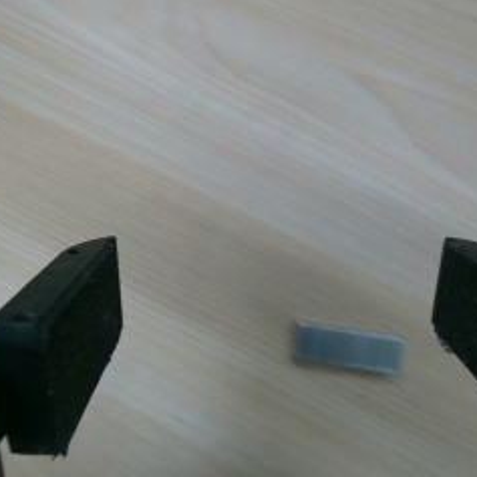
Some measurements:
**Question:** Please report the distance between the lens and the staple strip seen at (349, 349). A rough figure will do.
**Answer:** 6 in

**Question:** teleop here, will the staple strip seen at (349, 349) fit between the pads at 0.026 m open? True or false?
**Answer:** true

